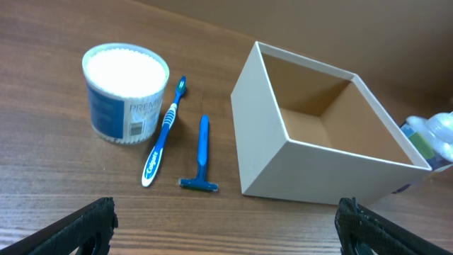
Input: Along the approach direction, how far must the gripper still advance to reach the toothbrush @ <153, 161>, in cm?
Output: 13.4
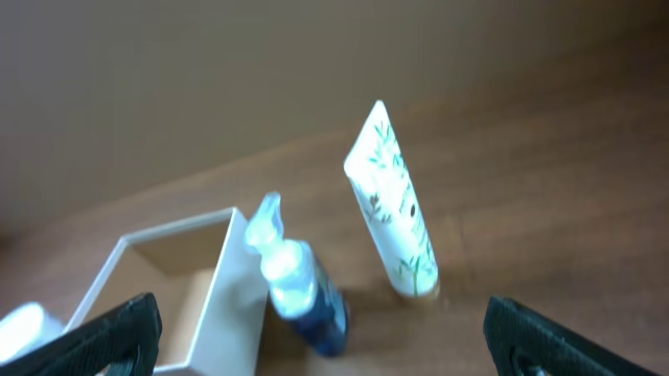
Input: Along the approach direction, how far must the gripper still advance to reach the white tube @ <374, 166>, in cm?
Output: 14.8
